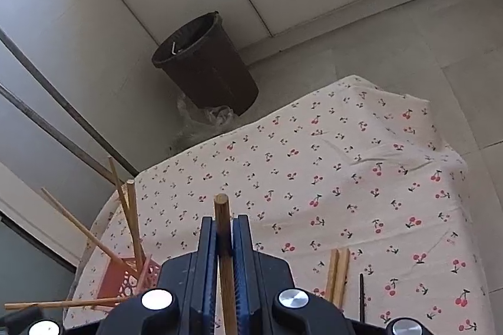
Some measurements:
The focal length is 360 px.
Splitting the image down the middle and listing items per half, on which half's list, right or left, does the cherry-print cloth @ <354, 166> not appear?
left
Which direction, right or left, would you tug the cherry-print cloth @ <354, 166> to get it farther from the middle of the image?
right
